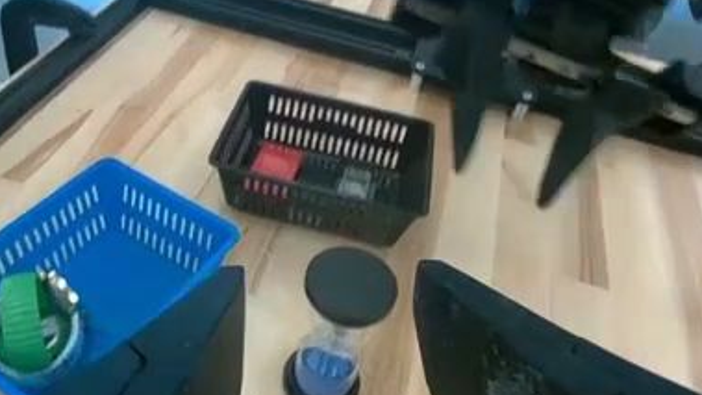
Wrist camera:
Would a finger opening of 2.4 cm be wide enough for the black round cap at (349, 275)? Return JSON.
=> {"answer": false}
in this photo, which way does the blue basket at (119, 232) have to slide to end up at the black basket at (354, 140): right or left? Return JSON.
=> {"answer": "right"}
The black round cap at (349, 275) is the target. Which way does the blue basket at (119, 232) have to move in the image to reach it, right or left? Return JSON.
=> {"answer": "right"}
In comparison to the black basket at (354, 140), how is the black round cap at (349, 275) placed relative to the camera: closer or farther? Return JSON.
=> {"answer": "closer"}
